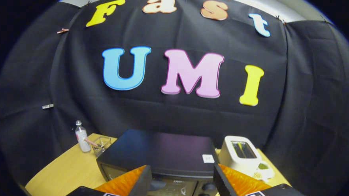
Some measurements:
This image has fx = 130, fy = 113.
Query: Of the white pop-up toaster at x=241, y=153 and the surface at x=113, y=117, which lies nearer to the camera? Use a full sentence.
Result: It looks like the white pop-up toaster at x=241, y=153 is nearer.
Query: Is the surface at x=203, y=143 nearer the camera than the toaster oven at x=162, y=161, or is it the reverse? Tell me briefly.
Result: Pretty sure it's the toaster oven at x=162, y=161.
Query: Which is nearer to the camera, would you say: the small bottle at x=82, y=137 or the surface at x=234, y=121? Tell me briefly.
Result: The small bottle at x=82, y=137, by the look of it.
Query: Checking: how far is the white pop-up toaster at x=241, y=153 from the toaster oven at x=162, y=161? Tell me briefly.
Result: About 0.302 m, straight-line.
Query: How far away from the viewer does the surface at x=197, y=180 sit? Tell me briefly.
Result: 0.231 m or so.
